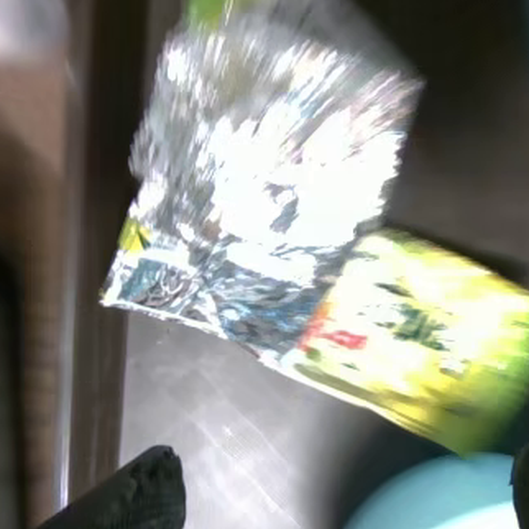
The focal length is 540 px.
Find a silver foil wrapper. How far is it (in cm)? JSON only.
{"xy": [271, 135], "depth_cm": 13.2}
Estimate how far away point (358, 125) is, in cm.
13.1
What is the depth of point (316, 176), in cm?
13.9
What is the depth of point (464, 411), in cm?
17.2
